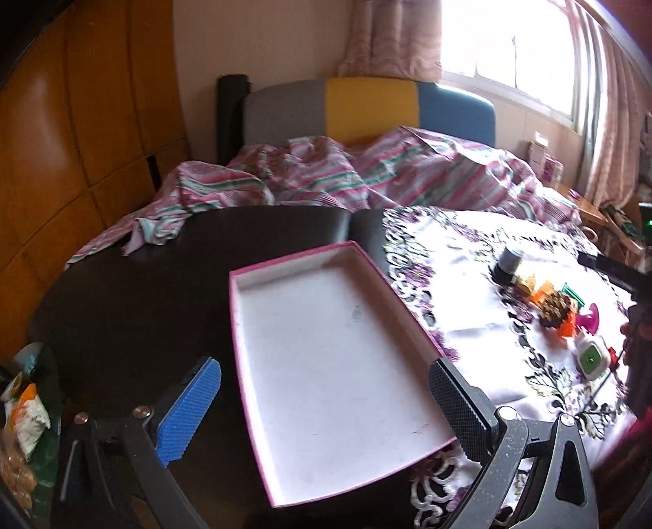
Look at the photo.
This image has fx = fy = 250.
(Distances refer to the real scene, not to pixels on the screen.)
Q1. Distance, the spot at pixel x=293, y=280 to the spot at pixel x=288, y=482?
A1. 0.263 m

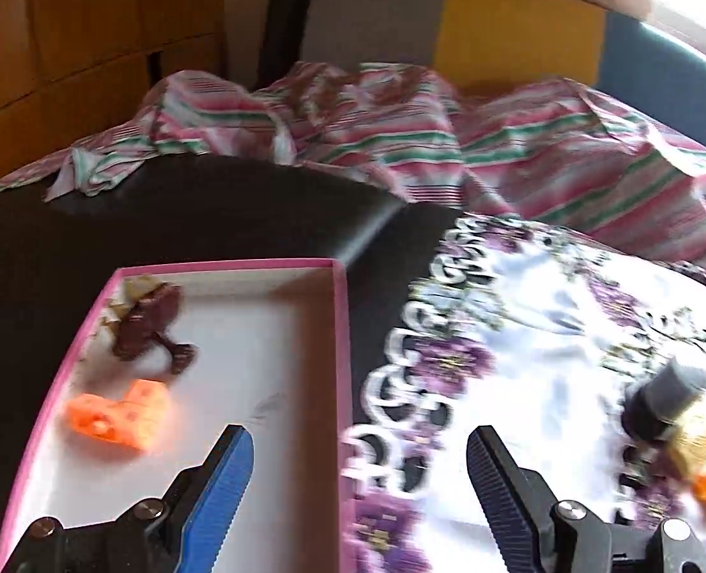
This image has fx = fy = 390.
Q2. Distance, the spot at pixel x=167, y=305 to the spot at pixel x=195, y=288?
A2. 0.065 m

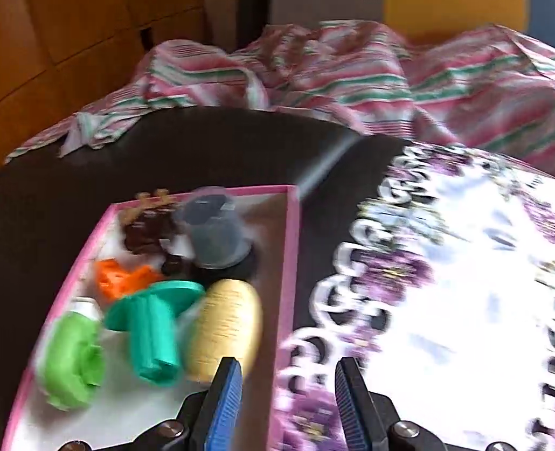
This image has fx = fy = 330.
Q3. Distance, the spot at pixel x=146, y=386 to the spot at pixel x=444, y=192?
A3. 0.319 m

